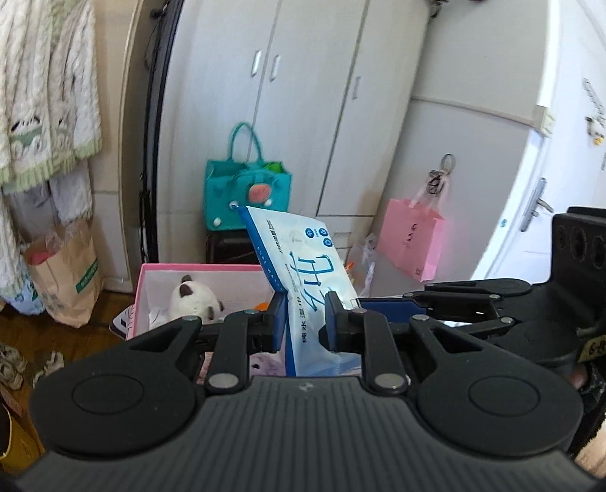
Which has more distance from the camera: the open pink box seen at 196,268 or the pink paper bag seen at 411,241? I think the pink paper bag.
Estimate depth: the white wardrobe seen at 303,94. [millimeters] The white wardrobe seen at 303,94 sits about 979 millimeters away.
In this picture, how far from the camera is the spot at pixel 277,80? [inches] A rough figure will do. Roughly 36 inches.
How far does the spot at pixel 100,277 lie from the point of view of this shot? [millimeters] Roughly 965 millimeters from the viewpoint.
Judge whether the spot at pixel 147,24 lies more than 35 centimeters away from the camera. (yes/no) yes
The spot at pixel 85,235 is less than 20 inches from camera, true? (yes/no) no
